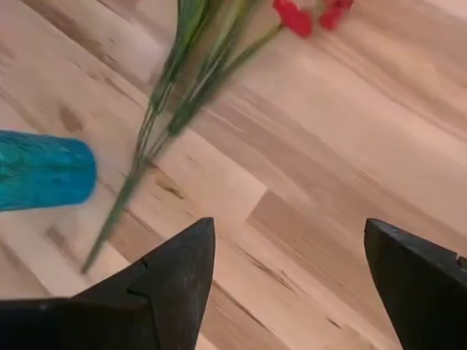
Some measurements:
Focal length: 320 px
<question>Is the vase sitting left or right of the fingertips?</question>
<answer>From the hand's current position, the vase is to the left.</answer>
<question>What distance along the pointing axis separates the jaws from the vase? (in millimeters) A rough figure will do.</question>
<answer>The forward offset of the vase from the gripper's fingertips along the gripper's axis is 123 millimeters.</answer>
